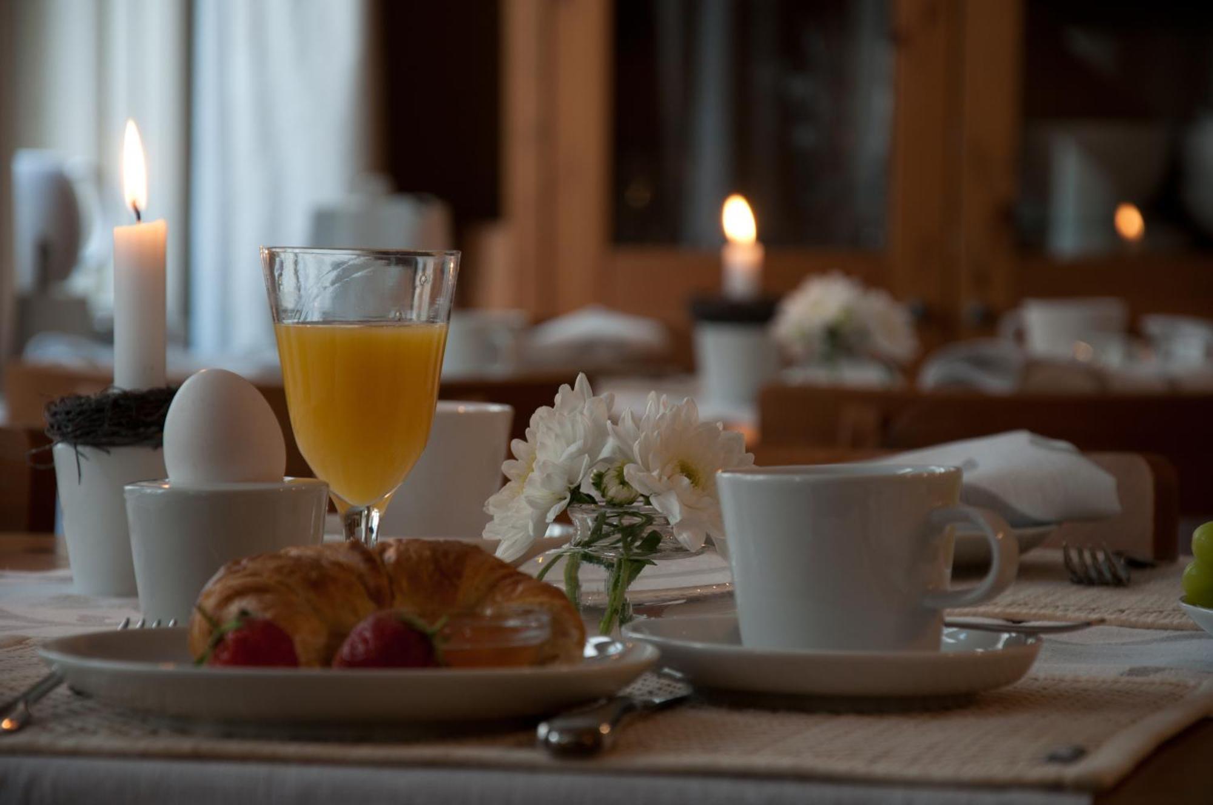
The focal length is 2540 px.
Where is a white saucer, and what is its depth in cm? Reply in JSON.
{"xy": [325, 691], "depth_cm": 78.4}
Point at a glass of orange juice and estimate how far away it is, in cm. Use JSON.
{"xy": [360, 364], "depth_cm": 108.7}
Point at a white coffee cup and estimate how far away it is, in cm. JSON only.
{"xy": [850, 554], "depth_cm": 87.5}
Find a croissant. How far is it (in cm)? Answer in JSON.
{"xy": [371, 587], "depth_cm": 84.7}
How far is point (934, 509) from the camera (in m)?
0.881
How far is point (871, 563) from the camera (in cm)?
87.5
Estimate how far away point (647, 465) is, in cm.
97.6
